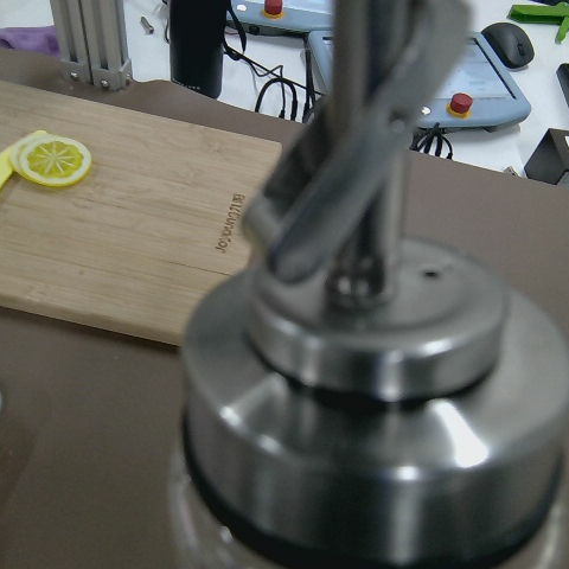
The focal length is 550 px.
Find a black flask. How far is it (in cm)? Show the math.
Pixel: (197, 20)
Endpoints: (170, 49), (222, 49)
Apparent size = 222 - 170 = 52 px
Real size ≈ 6.6 cm
Distance = focal length × real size / apparent size = 550 × 6.6 / 52 = 69.8 cm
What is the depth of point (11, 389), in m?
0.377
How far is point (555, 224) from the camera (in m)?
0.546
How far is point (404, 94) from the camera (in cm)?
12.2
